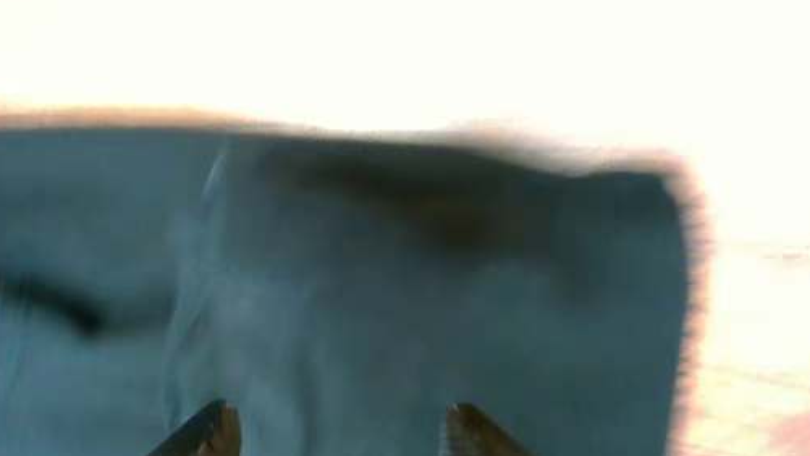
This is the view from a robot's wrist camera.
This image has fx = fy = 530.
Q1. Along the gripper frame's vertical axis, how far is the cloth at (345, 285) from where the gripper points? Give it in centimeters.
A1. down 2.4 centimeters

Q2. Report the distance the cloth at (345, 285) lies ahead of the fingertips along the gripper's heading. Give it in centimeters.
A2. ~9.5 centimeters

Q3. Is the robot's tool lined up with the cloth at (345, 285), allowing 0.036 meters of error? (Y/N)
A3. Y

